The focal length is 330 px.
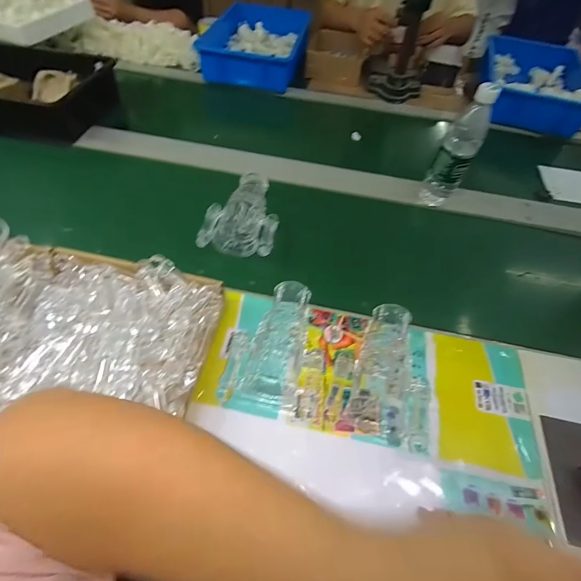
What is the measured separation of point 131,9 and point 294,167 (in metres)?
0.844

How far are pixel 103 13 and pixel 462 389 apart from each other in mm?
1529

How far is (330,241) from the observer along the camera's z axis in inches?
36.11

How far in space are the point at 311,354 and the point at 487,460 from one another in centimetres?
27.2

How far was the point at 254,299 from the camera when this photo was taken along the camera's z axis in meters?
0.529

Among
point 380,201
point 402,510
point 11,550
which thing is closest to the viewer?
point 11,550

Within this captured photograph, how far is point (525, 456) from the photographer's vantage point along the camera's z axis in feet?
1.391

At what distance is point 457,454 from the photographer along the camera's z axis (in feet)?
1.489

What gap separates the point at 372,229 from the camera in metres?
0.842

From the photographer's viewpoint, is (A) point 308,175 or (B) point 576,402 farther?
(A) point 308,175

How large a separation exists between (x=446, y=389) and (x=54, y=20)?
1.285m

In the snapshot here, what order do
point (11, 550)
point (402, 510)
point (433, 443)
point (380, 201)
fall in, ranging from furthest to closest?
point (380, 201)
point (433, 443)
point (402, 510)
point (11, 550)

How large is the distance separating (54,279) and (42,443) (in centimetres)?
39.1

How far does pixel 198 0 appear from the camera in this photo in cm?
129.2

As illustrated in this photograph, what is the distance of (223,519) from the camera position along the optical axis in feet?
0.502

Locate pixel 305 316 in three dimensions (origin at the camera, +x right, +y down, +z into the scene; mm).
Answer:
(24, 40, 508)

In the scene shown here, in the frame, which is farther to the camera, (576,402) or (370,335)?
(576,402)

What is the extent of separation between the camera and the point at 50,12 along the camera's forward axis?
0.877 m

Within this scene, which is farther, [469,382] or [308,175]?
[308,175]

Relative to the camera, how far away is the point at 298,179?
0.938 m

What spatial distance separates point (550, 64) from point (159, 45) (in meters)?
1.228

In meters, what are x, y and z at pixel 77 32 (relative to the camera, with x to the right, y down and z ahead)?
(-0.651, -0.789, 1.002)

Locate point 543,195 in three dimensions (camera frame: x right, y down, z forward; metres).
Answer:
(0.586, -0.221, 0.759)
